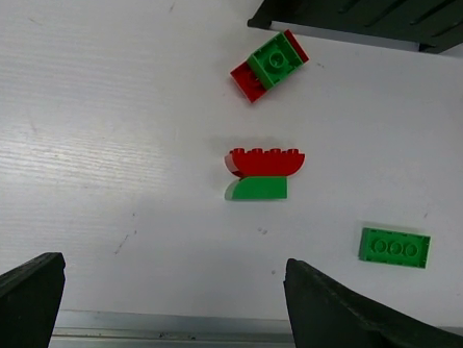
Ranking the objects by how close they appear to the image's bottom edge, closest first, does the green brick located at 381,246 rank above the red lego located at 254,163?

yes

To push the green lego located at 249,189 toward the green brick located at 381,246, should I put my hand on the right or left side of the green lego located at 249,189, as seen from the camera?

left

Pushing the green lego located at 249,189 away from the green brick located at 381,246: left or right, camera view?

left

